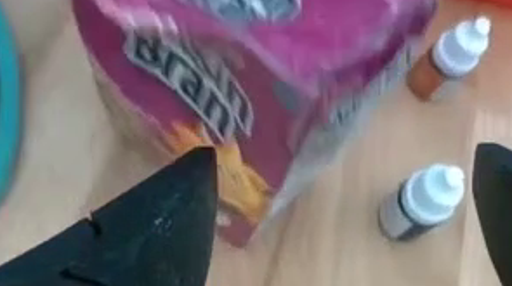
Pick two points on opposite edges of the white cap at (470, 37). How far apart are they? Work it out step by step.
True size ≈ 2.7 cm
Edges: (439, 69), (488, 20)
Size in the image = √((488 - 439)² + (69 - 20)²) = 69 px
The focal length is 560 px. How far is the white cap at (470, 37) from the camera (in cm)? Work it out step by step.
Depth = focal length × true size / size in the image = 560 × 2.7 / 69 = 21.9 cm
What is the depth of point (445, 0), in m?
0.28
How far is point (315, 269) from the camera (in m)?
0.20
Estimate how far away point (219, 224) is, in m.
0.19
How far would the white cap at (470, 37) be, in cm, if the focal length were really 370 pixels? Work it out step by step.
Depth = focal length × true size / size in the image = 370 × 2.7 / 69 = 14.5 cm
